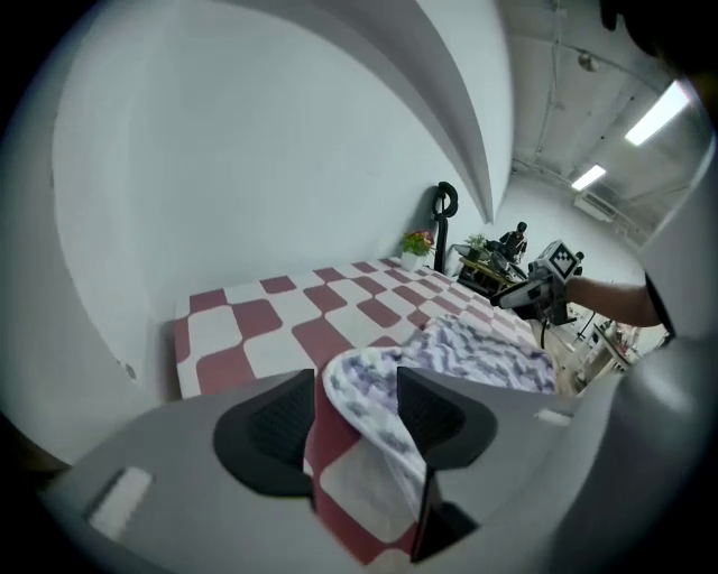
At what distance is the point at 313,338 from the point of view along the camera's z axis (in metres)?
0.229

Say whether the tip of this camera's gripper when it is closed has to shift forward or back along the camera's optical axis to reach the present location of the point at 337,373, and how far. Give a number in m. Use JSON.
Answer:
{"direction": "forward", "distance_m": 0.077}

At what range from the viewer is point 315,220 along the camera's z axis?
1.324 feet

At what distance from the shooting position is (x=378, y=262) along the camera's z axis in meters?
0.573

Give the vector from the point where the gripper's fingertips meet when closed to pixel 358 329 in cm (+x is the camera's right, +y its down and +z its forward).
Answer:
(-0.9, 1.7, 15.7)

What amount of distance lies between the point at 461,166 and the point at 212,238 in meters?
1.405

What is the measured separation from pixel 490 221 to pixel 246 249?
439.8cm

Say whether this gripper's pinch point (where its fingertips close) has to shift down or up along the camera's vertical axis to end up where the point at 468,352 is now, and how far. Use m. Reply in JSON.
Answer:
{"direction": "down", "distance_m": 0.068}

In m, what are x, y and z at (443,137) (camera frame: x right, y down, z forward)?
(0.415, -0.730, 0.621)

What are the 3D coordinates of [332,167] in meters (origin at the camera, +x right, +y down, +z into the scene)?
(-0.065, -0.288, 0.361)

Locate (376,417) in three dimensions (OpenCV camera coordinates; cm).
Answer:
(1.7, 13.6, 14.7)

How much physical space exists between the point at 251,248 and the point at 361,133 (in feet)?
1.322

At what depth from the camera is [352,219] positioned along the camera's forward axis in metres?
0.492

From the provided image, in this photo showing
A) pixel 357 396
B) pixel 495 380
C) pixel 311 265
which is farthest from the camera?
pixel 311 265

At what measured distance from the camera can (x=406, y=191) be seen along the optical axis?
62.1cm

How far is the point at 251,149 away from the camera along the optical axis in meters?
0.225

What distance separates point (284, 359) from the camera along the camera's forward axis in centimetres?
18.6

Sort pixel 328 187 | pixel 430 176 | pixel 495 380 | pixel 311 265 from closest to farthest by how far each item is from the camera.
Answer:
1. pixel 495 380
2. pixel 328 187
3. pixel 311 265
4. pixel 430 176

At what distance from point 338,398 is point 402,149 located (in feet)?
2.313

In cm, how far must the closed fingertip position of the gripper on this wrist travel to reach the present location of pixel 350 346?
12.7

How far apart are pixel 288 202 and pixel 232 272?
0.193m

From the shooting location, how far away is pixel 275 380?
7.3 cm

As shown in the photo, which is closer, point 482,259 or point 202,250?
point 202,250

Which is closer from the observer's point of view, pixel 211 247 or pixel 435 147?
pixel 211 247

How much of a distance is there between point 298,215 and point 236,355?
315mm

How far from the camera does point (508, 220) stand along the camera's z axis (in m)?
3.089

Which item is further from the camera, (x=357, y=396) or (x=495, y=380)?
(x=495, y=380)
